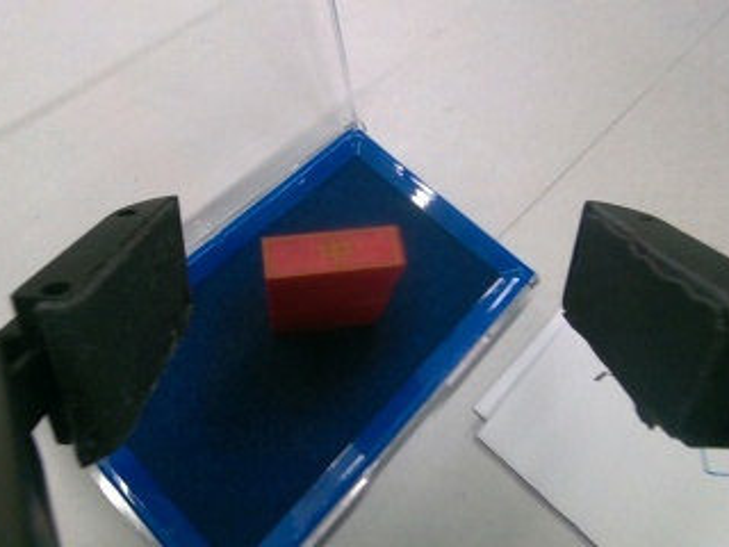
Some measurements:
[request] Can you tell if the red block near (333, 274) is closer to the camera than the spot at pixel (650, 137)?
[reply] yes
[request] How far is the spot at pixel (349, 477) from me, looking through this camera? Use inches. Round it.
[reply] approximately 5 inches
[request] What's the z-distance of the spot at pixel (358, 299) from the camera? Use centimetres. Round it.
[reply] approximately 13 centimetres
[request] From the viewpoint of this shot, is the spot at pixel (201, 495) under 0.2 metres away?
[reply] yes
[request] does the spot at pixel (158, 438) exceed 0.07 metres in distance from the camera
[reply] yes
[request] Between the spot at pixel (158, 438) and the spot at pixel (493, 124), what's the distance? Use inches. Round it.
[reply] approximately 7 inches
